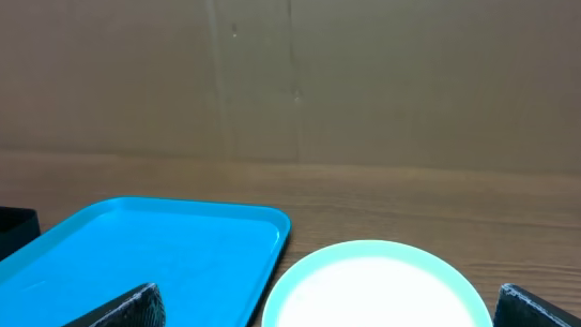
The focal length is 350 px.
left/right shift for the light blue plate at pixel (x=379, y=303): Right: 5 centimeters
hand-cam up/down offset from the gripper's centerline to the light blue plate: Down: 17 centimeters
the light blue plate ahead of fingertips along the approach axis: 17 centimeters
